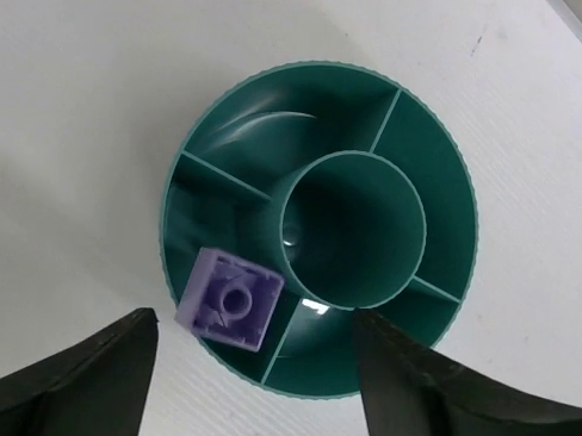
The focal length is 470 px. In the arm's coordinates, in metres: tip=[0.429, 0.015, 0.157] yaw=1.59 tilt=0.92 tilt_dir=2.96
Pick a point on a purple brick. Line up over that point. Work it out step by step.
Purple brick: pixel (230, 299)
Spot straight below the gripper: (226, 306)
Offset right in the image ≈ 0.003 m
Offset up in the image ≈ 0.002 m
Image right, in the arm's axes = (cos(yaw), sin(yaw)) = (cos(1.59), sin(1.59)) = (-0.019, 1.000)
Image up, in the arm's axes = (-sin(yaw), cos(yaw)) = (-1.000, -0.019)
Move = offset right × image right + offset up × image up = 0.003 × (-0.019, 1.000) + 0.002 × (-1.000, -0.019) = (-0.002, 0.003) m
Target = tip + move = (0.429, 0.015) + (-0.002, 0.003) = (0.427, 0.018) m
Length of the move = √((-0.002)² + 0.003²) = 0.004 m
Lined up before moving (within 0.02 m)? 0.004 < 0.02, so yes
